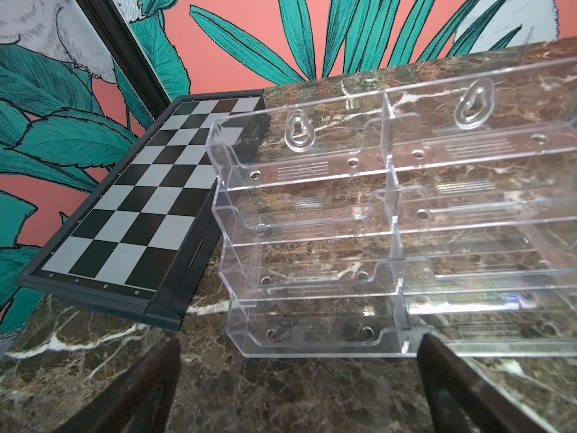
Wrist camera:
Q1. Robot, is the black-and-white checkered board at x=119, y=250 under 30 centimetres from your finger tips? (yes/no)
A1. Yes.

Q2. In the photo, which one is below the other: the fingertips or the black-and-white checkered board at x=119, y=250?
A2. The fingertips.

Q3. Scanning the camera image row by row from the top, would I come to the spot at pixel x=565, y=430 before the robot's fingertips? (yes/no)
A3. No.

